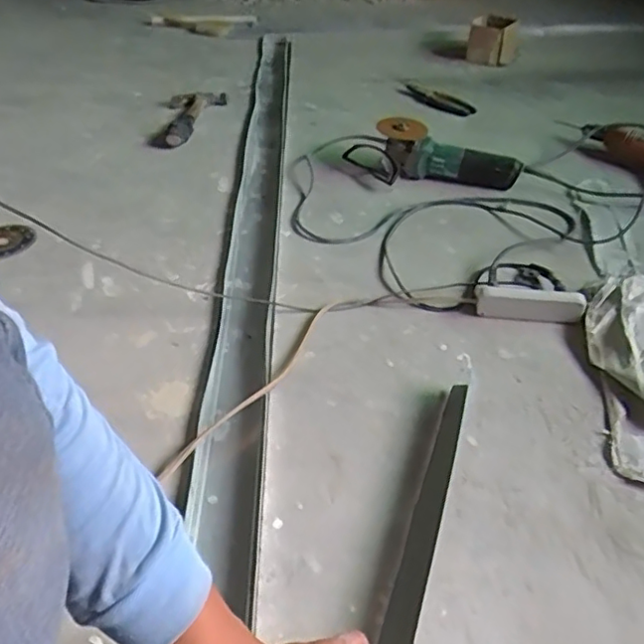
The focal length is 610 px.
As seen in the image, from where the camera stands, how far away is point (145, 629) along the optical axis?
379 millimetres

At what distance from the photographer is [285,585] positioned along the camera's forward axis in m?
0.60

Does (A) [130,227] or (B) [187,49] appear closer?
(A) [130,227]

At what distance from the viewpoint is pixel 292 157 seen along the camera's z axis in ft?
4.29

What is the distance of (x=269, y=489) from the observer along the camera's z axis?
67.6cm

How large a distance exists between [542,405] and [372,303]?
28.5cm

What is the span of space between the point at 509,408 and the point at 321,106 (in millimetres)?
1072

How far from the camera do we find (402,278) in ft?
3.15

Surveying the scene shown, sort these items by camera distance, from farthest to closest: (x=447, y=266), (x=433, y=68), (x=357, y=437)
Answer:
(x=433, y=68), (x=447, y=266), (x=357, y=437)

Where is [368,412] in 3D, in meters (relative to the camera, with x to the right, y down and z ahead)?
(0.057, 0.113, 0.761)

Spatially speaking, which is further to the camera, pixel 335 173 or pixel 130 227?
pixel 335 173

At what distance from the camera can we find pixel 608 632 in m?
0.55

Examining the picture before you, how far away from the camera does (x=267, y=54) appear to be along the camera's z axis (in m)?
1.89

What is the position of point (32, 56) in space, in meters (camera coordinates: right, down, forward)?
(-0.955, -0.876, 2.021)

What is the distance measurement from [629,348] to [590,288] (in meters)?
0.14

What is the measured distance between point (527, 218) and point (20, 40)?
1.90 m

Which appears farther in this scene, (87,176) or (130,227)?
(87,176)

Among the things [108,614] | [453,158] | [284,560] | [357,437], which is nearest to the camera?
[108,614]

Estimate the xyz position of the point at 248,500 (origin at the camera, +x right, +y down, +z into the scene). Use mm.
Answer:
(-84, 205, 704)

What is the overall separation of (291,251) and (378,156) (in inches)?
12.50

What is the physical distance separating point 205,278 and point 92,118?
772mm

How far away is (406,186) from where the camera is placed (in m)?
1.19

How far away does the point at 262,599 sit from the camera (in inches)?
23.15
